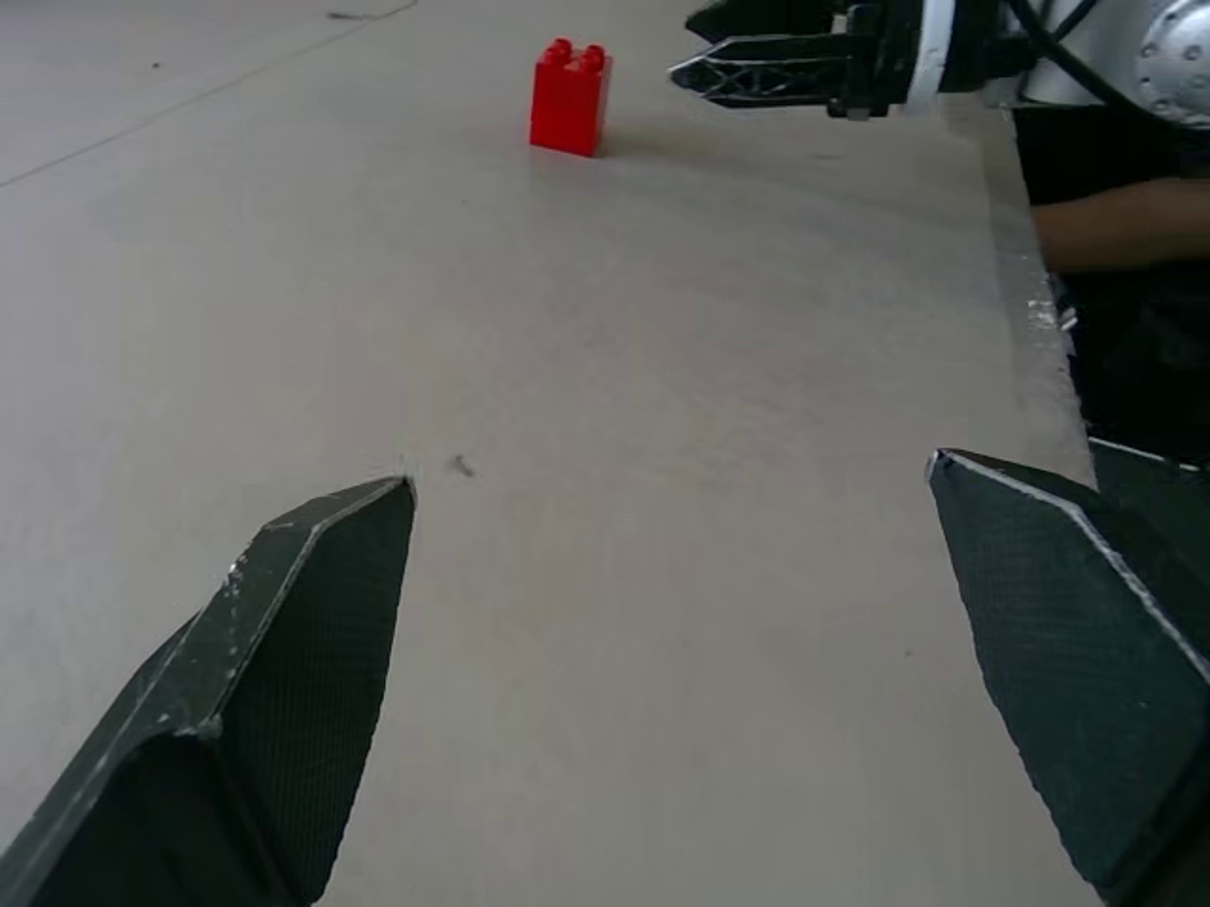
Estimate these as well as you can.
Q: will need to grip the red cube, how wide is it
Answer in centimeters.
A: 3.4
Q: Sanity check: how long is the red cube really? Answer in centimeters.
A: 4.8
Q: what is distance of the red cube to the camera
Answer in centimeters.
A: 34.0
